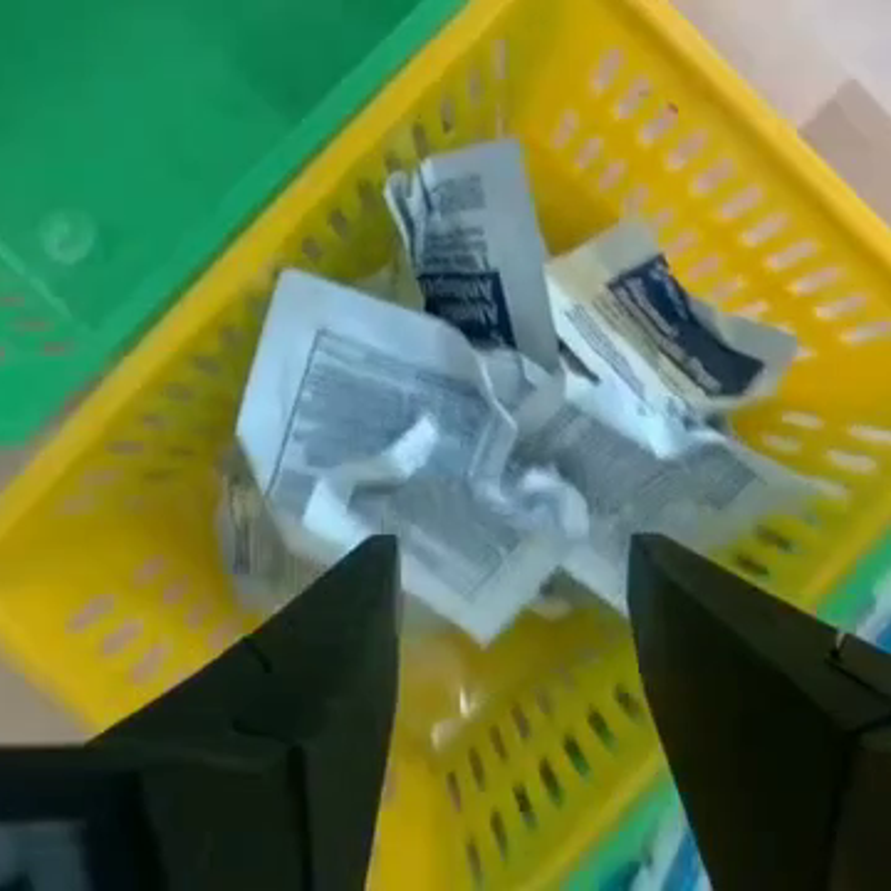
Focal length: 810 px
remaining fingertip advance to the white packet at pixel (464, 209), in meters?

I'd say 0.063 m.

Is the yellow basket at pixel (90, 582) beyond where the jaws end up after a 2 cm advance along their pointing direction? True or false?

true

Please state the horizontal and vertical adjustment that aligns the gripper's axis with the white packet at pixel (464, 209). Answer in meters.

Move the gripper 0.009 m to the left and 0.044 m up.

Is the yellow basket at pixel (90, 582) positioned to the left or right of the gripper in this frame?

Pretty sure it's left.

